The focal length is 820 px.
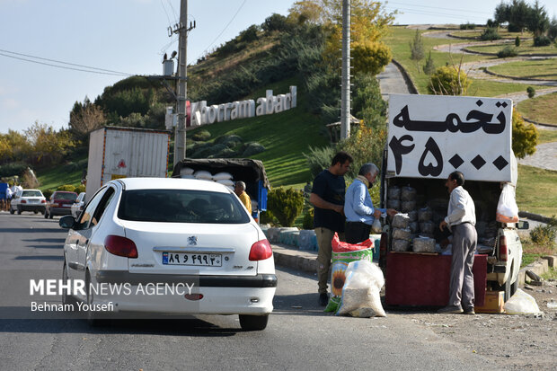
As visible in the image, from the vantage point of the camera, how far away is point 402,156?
39.1 feet

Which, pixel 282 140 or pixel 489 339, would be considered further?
pixel 282 140

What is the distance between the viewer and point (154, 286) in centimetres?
774

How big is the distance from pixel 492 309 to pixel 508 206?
1463mm

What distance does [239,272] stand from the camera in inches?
316

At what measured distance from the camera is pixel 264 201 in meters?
22.0

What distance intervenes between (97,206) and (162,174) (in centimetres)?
1919

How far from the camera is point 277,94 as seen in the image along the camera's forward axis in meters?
76.9

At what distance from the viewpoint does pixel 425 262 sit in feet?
37.1

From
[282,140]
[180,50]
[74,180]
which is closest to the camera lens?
[180,50]

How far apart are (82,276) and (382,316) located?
3.82 m

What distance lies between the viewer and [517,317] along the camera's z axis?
10789mm

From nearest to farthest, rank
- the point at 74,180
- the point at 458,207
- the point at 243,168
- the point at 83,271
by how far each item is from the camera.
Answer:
the point at 83,271
the point at 458,207
the point at 243,168
the point at 74,180

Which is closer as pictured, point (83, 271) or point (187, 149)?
point (83, 271)

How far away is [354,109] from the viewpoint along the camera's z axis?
169ft

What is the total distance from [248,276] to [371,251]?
2.94 metres

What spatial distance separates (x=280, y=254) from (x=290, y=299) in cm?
624

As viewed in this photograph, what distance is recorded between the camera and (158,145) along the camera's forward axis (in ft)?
92.1

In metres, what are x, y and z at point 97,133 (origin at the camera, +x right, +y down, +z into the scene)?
(-6.25, -1.80, 28.23)

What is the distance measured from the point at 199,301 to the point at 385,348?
1842 millimetres

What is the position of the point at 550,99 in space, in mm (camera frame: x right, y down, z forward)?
(22071, -7004, 66375)

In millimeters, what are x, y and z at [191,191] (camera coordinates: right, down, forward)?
(-923, 67, 8703)

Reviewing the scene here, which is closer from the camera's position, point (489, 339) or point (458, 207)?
point (489, 339)
